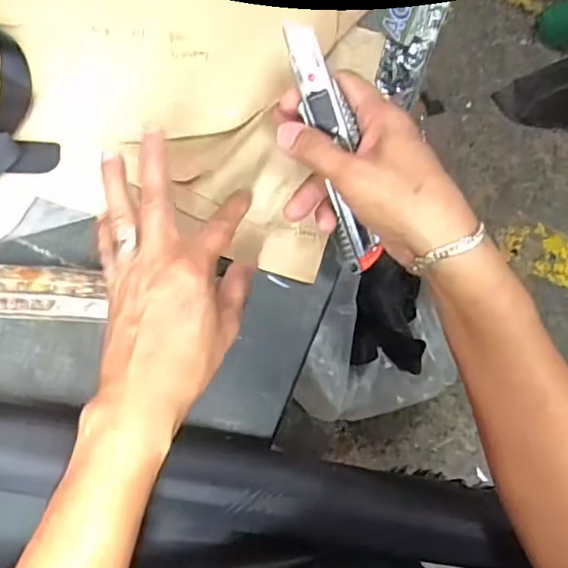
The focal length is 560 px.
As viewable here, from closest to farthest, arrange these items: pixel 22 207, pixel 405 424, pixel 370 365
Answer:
pixel 22 207, pixel 370 365, pixel 405 424

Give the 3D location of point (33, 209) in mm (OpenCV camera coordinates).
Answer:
(-204, -61, 456)

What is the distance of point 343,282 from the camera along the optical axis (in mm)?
1041

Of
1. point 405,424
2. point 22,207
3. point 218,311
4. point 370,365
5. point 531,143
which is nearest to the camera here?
point 218,311

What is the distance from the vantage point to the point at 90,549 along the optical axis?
0.914 ft

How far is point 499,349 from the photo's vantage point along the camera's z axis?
1.075 ft

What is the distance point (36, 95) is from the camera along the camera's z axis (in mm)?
458

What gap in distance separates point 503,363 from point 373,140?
0.154m

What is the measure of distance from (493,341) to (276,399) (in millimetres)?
200

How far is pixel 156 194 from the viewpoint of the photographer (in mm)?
356

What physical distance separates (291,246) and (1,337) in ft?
0.804

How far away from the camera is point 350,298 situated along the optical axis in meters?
1.044

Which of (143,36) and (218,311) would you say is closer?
(218,311)

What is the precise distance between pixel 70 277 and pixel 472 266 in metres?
0.295

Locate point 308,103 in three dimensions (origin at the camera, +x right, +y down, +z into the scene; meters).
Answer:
(0.016, -0.115, 0.356)

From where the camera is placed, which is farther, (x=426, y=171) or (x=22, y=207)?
(x=22, y=207)

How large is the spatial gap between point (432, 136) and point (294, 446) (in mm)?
922

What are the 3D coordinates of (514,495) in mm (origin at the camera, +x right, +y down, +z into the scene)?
(142, 131, 345)

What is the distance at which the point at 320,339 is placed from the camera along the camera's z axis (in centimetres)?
105.3

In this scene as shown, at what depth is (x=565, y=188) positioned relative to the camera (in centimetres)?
155.1

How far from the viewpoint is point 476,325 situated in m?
0.329

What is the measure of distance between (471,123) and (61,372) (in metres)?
1.396
